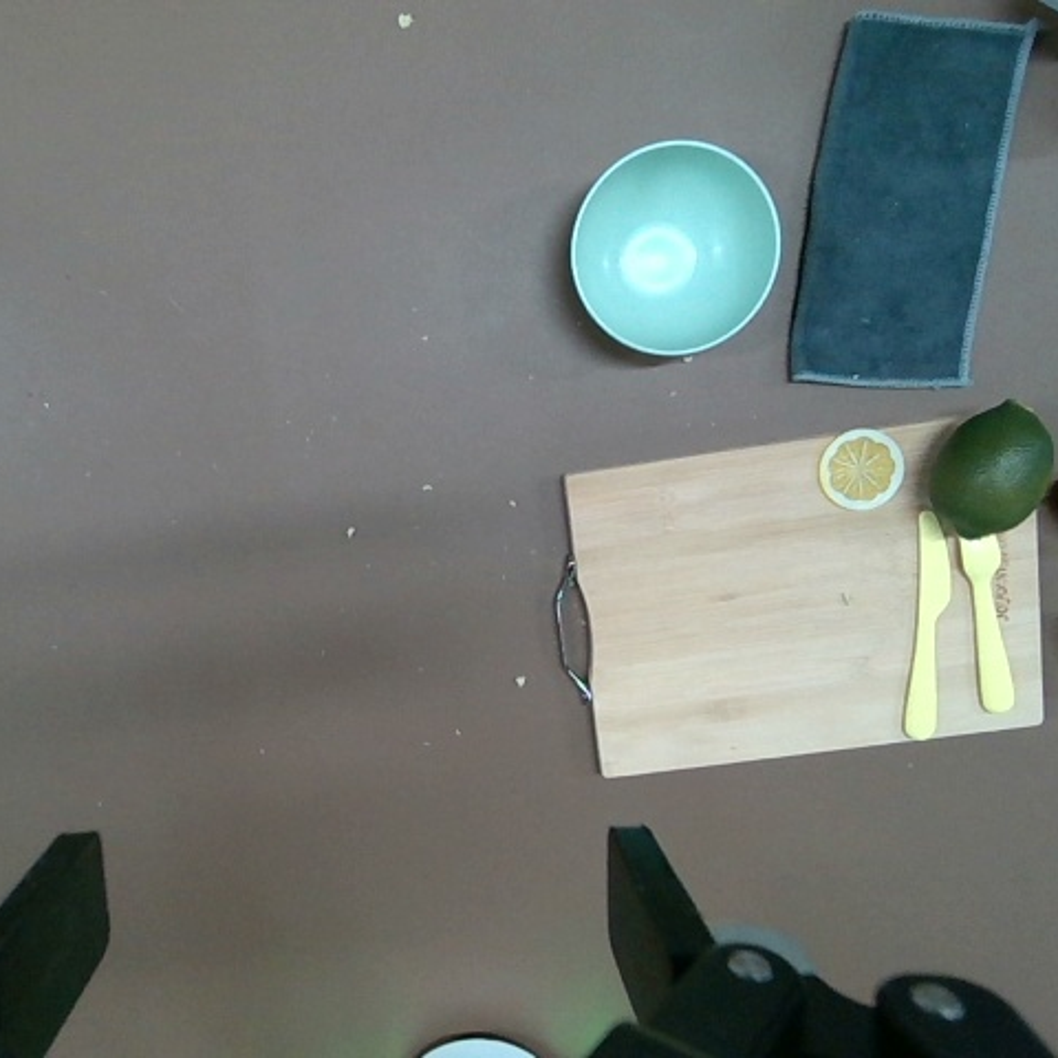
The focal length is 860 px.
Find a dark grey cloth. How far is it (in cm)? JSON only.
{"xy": [907, 181], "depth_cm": 57.7}
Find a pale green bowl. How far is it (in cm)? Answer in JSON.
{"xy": [677, 236], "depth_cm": 58.5}
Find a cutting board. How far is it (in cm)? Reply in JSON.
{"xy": [750, 605], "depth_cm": 62.5}
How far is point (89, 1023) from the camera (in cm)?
73.2
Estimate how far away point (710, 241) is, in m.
0.579
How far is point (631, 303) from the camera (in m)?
0.591
